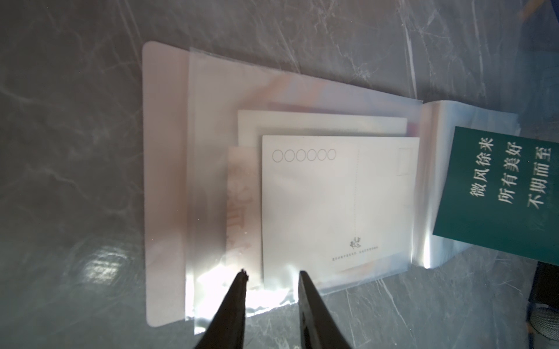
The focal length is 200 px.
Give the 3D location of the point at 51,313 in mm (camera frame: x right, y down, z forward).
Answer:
(-106, 63, 93)

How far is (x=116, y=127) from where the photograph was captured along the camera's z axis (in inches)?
3.77

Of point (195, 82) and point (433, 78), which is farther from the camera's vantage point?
point (433, 78)

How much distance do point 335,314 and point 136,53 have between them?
222 mm

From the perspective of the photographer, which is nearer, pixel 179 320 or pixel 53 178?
pixel 53 178

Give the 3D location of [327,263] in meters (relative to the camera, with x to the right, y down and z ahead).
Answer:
(0.040, 0.063, 0.143)

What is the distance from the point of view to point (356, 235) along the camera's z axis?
0.487ft

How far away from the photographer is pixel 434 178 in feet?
0.563

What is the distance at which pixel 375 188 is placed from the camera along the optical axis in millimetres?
151

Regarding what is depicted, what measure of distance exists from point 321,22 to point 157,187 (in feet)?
0.480

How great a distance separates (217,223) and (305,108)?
0.299 feet

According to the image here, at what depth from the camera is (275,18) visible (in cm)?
12.3

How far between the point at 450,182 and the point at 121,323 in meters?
0.253

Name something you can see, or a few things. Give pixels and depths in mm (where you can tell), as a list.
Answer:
- pale card (320,124): 134 mm
- pink-printed card (242,205): 119 mm
- clear sleeve (212,90)
- white card (335,205): 138 mm

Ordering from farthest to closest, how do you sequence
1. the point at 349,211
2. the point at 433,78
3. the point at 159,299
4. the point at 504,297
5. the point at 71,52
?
the point at 504,297, the point at 433,78, the point at 349,211, the point at 159,299, the point at 71,52

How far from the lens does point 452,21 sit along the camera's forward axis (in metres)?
0.197

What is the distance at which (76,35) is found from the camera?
3.43 inches

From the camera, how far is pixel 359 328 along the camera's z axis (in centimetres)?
18.3
